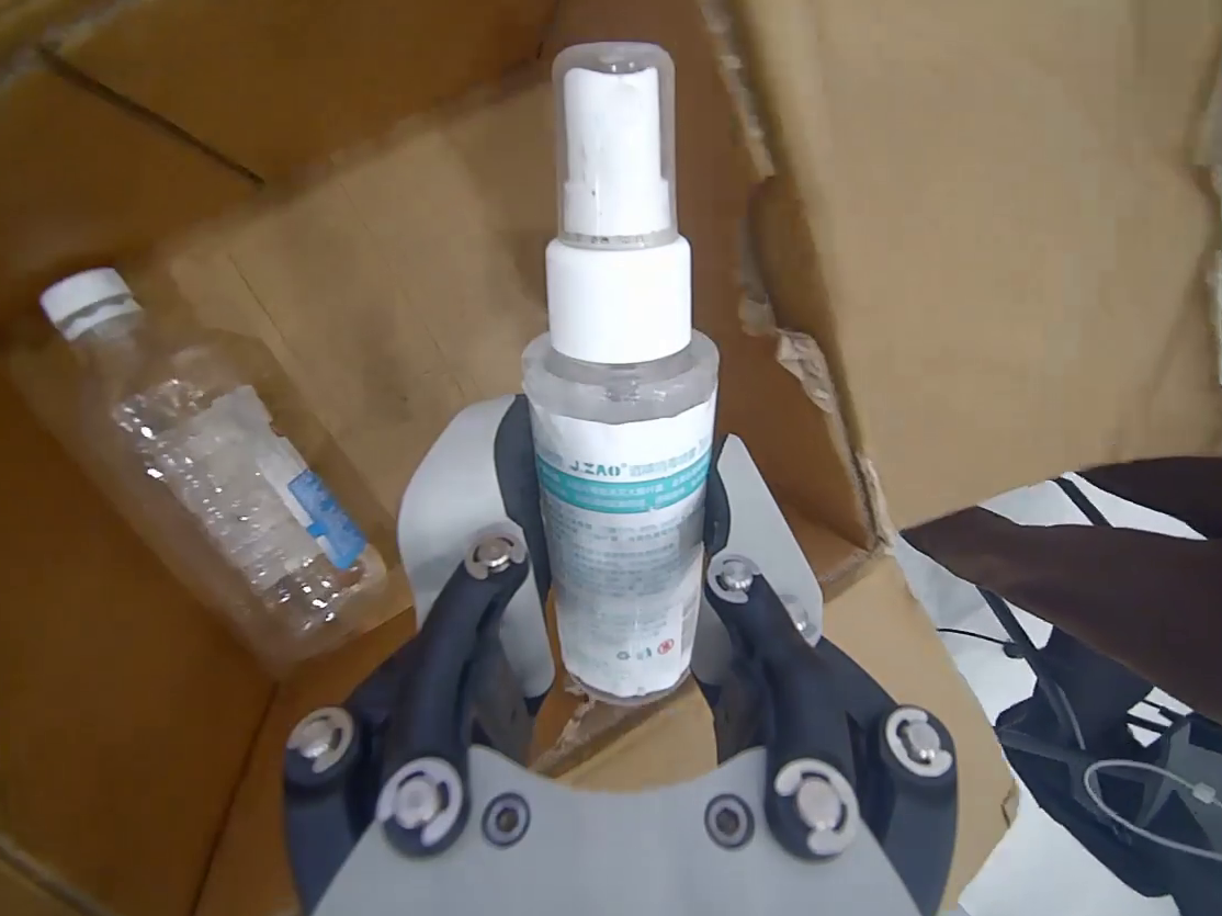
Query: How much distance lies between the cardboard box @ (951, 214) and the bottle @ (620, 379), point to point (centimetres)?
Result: 12.6
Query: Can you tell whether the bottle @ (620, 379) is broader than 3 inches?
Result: no
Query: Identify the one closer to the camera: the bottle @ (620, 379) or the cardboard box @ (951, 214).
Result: bottle
